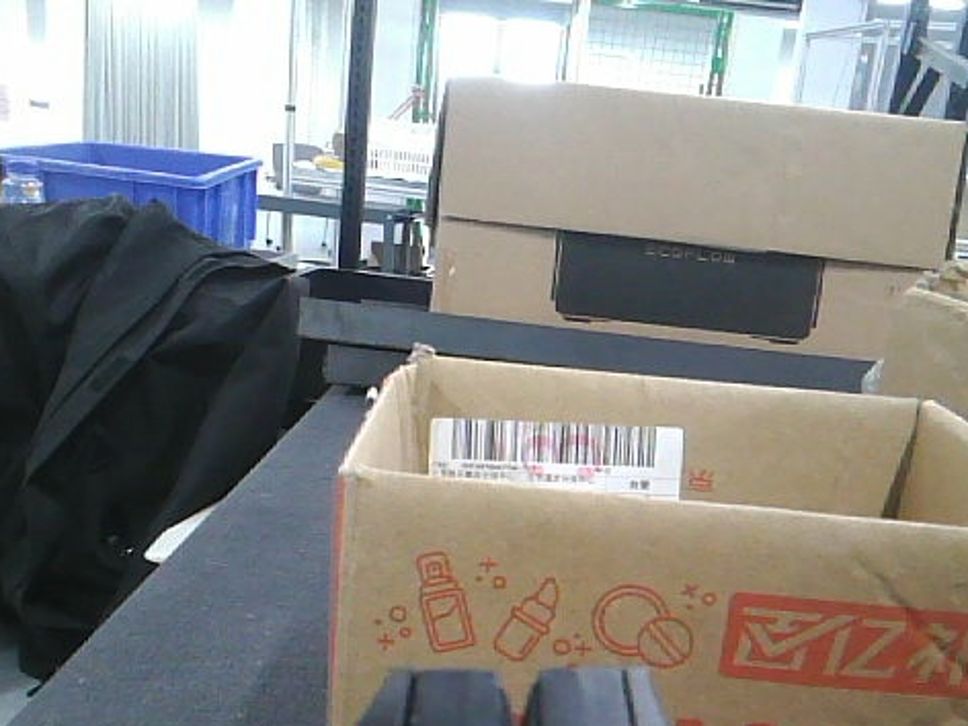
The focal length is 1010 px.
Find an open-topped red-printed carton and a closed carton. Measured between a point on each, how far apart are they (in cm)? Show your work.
Open-topped red-printed carton: pixel (749, 679), depth: about 24.7 cm
Closed carton: pixel (688, 206), depth: about 89.4 cm
Gap across the image: about 28.9 cm
Depth gap = 89.4 - 24.7 = 64.7 cm
Total distance = sqrt(gap across the image^2 + depth gap^2) = sqrt(28.9^2 + 64.7^2) = 70.9 cm
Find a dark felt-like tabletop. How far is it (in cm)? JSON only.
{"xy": [177, 700], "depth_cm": 42.1}
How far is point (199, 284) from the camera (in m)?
1.03
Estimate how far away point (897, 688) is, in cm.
24.3
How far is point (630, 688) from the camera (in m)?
0.09
